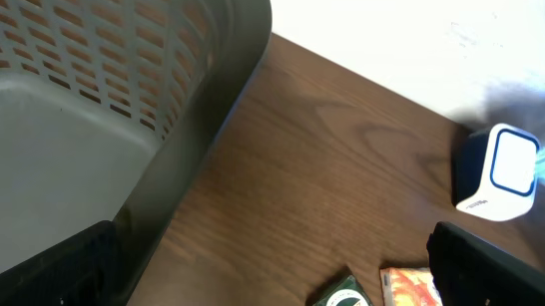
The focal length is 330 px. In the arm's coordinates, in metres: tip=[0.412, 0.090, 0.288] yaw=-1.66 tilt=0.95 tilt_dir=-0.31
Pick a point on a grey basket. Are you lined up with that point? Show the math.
Grey basket: at (100, 32)
Where the gripper would land, going straight down: (188, 274)
Error right in the image: about -0.103 m
Error up in the image: about 0.172 m
Image right, in the arm's axes = (cos(yaw), sin(yaw)) = (cos(-1.66), sin(-1.66)) = (-0.089, -0.996)
Image up, in the arm's axes = (-sin(yaw), cos(yaw)) = (0.996, -0.089)
Move = error right * image right + error up * image up = -0.103 * (-0.089, -0.996) + 0.172 * (0.996, -0.089) = (0.180, 0.087) m
Goal = tip + move = (0.412, 0.090) + (0.180, 0.087) = (0.592, 0.177) m
Length of the move = sqrt(0.180^2 + 0.087^2) = 0.200 m
Lined up (within 0.02 m)? 0.200 >= 0.02, so no
